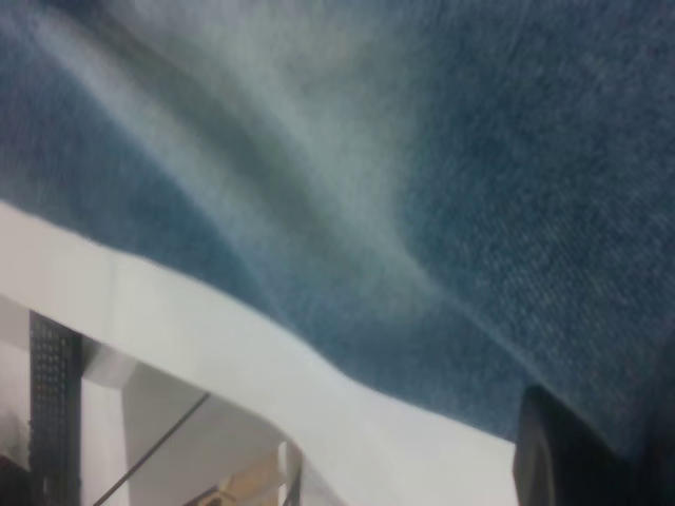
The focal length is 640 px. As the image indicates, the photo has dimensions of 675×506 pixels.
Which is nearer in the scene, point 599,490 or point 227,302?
point 599,490

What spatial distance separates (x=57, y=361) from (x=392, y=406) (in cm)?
104.3

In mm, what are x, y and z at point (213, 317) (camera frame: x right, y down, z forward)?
(-49, 25, 265)

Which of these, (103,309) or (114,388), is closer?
(103,309)

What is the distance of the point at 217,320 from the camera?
264 millimetres

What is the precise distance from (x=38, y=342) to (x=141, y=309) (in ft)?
3.040

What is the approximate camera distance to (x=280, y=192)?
0.192 meters

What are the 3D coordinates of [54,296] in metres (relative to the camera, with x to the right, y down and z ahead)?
(-0.146, 0.020, 0.342)

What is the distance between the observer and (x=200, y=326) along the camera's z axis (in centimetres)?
27.2

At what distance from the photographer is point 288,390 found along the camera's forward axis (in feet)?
0.813

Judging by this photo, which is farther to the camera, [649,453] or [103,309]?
[103,309]

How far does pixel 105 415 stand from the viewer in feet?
3.748

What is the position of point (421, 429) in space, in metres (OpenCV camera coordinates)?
(0.030, 0.057, 0.213)

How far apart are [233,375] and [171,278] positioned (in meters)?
0.050

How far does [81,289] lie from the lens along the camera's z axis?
32.4 centimetres

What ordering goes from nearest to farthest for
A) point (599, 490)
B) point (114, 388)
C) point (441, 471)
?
point (599, 490) < point (441, 471) < point (114, 388)

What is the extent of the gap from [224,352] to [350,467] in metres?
0.070

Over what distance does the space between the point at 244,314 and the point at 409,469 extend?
8.6 cm

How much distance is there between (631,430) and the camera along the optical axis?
116mm

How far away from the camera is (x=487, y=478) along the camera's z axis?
0.659 ft

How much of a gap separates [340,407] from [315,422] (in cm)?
1.5

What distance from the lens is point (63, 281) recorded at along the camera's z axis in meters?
0.333

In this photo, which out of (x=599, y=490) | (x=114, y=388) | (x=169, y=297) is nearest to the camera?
(x=599, y=490)
